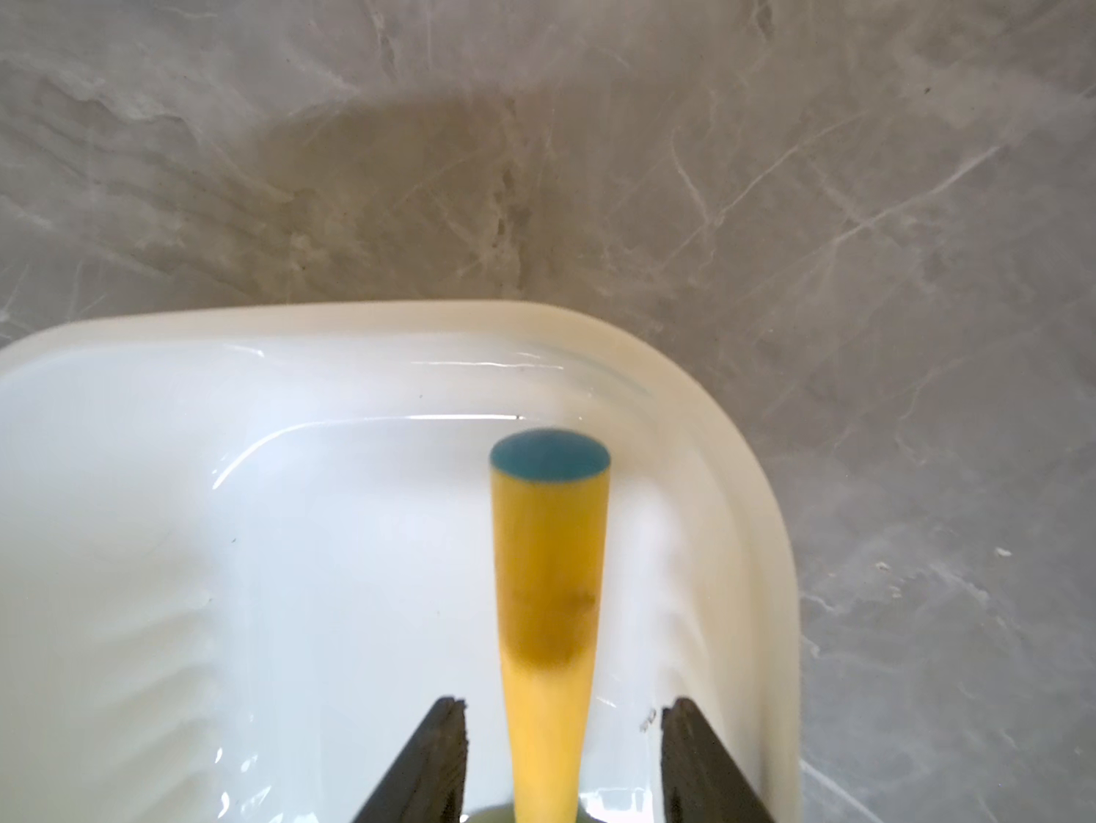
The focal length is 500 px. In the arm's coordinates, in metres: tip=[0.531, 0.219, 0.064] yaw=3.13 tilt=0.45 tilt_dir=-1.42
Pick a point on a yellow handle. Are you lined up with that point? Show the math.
Yellow handle: at (549, 572)
Where the gripper would land: (563, 673)
Offset right in the image ≈ -0.002 m
Offset up in the image ≈ 0.025 m
Image right, in the arm's axes = (cos(yaw), sin(yaw)) = (cos(3.13), sin(3.13)) = (-1.000, 0.012)
Image up, in the arm's axes = (-sin(yaw), cos(yaw)) = (-0.012, -1.000)
Move = offset right × image right + offset up × image up = -0.002 × (-1.000, 0.012) + 0.025 × (-0.012, -1.000) = (0.002, -0.025) m
New position = tip + move = (0.531, 0.219) + (0.002, -0.025) = (0.533, 0.194) m
Distance to move = √(0.002² + (-0.025)²) = 0.025 m
Lined up (within 0.02 m)? 0.025 ≥ 0.02, so no
